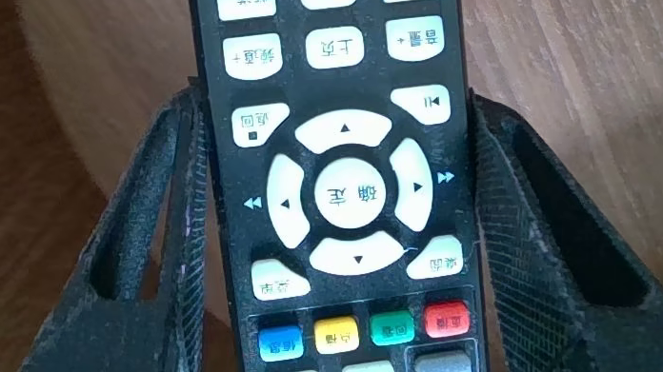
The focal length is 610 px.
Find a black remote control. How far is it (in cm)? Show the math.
Location: (330, 65)
Opposite edges: (212, 130), (466, 109)
Apparent size = sqrt((466 - 212)^2 + (130 - 109)^2) = 255 px
True size: about 4.5 cm
Depth = focal length * true size / apparent size = 610 * 4.5 / 255 = 10.8 cm
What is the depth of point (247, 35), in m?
0.11
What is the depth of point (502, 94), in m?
0.19
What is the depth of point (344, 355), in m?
0.11
